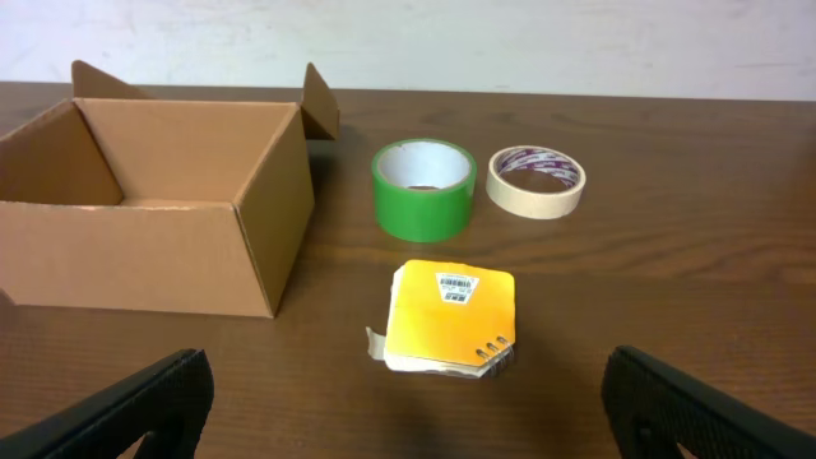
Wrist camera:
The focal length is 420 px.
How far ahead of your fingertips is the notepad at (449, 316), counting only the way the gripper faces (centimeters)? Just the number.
15.1
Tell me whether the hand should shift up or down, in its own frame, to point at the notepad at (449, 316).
down
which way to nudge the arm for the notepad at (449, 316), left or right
right
